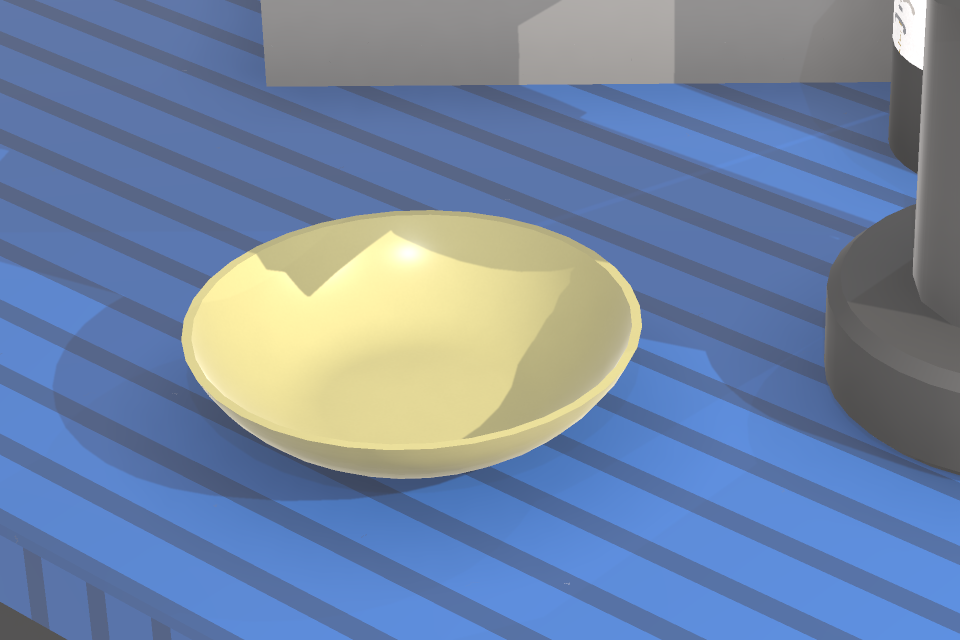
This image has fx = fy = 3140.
(1) How far is the bowl at (412, 340) from me, looking through this camera in mm? Number only.
Solution: 991
(2) Calculate the distance from the bowl at (412, 340) to the spot at (812, 485). In mm, please. Number only.
Solution: 143
(3) Looking at this photo, what's the depth of the spot at (184, 342) in mm? Number only.
Solution: 939
